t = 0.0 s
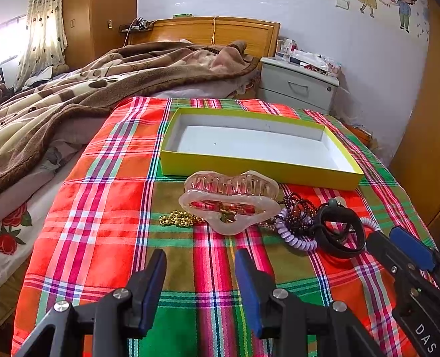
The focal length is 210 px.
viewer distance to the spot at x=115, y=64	104.2 cm
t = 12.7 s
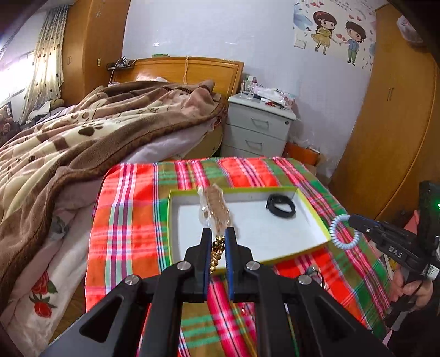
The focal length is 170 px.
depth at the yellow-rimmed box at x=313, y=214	30.4 cm
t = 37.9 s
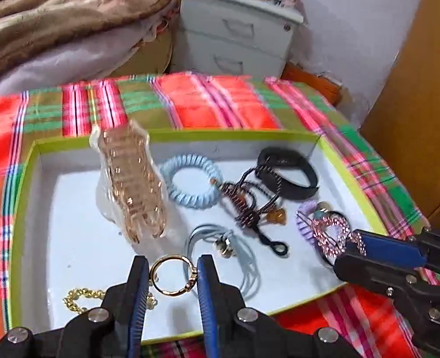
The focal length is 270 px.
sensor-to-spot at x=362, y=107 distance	130.1 cm
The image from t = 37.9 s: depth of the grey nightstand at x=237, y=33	79.1 cm
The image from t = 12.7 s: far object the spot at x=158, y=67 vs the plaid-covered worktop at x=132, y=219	the spot at x=158, y=67
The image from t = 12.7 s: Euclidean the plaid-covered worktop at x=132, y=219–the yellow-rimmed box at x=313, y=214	34.7 cm
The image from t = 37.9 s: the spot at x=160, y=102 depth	27.8 cm
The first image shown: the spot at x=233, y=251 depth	17.5 cm
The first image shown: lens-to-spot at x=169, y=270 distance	15.2 cm
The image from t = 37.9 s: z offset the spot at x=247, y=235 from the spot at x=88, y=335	14.1 cm
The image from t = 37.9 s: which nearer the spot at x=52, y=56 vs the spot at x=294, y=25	the spot at x=52, y=56
